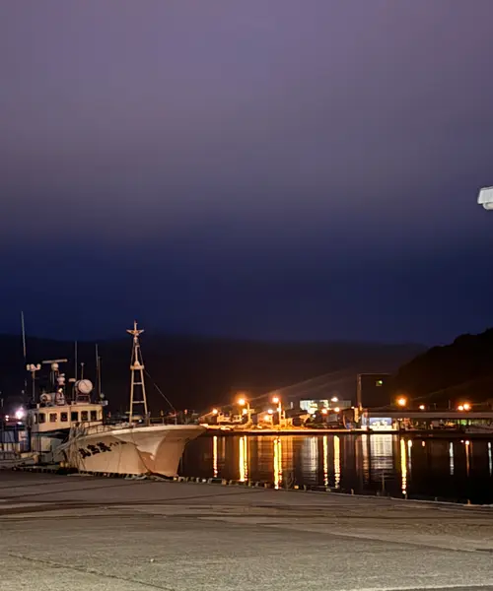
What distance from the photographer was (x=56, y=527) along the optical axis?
18.6 meters

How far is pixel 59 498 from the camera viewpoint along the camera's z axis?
28359 millimetres

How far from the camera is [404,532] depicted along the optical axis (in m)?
18.2

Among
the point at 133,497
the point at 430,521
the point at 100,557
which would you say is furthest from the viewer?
the point at 133,497

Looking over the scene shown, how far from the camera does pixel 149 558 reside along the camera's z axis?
13.6 meters

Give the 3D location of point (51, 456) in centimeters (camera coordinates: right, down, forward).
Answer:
(-1171, 969, 5484)

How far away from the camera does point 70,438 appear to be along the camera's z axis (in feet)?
174

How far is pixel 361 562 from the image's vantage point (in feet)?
43.0

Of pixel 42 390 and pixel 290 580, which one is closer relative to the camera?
pixel 290 580

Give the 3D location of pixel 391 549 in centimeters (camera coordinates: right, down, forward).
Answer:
(236, 412, 1479)

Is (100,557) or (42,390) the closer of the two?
(100,557)

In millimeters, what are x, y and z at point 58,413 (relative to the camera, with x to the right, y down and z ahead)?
(-11709, 7345, 56875)

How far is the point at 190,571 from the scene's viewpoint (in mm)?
12383

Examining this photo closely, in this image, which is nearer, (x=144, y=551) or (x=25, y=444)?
(x=144, y=551)

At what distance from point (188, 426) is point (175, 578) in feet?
132

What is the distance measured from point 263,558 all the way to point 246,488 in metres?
18.7

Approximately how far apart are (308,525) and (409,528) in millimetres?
2149

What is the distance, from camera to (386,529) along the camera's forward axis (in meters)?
19.0

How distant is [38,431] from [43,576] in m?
46.3

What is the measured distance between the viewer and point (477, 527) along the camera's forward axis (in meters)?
19.9

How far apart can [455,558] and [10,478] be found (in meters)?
28.9

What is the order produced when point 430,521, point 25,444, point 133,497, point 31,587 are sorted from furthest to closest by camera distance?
point 25,444, point 133,497, point 430,521, point 31,587

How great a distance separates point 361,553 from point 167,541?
3550 millimetres
